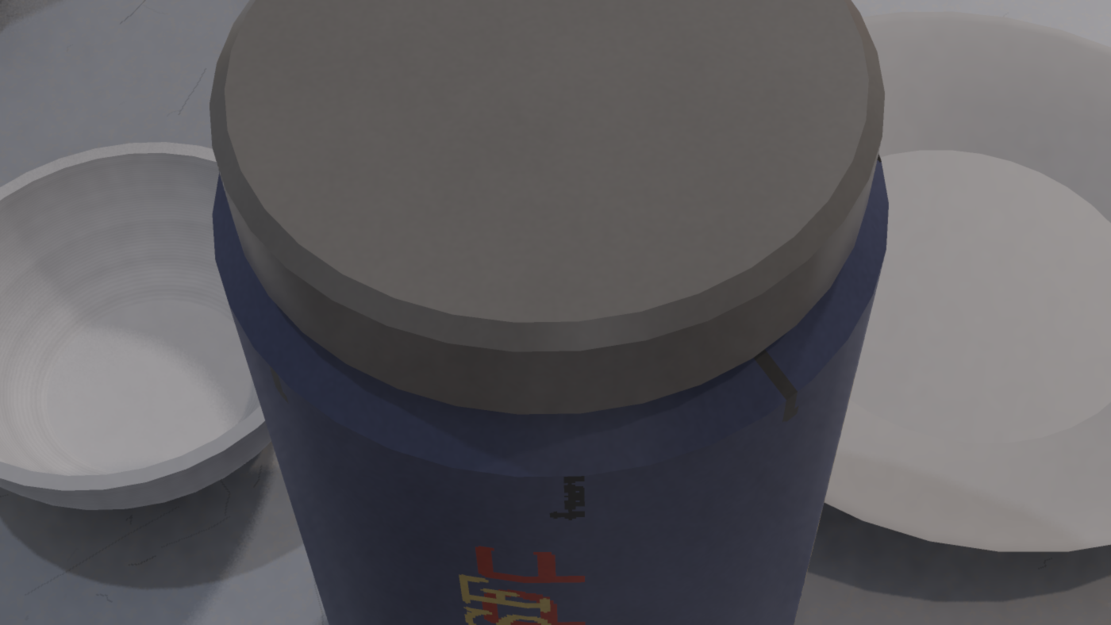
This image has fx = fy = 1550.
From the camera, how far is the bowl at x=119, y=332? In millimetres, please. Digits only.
324
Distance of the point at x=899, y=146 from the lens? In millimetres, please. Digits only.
350
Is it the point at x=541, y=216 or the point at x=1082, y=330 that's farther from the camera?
point at x=1082, y=330
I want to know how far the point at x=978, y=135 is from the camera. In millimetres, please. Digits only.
350
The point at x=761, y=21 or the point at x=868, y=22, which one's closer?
point at x=761, y=21
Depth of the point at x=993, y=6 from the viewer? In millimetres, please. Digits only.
384
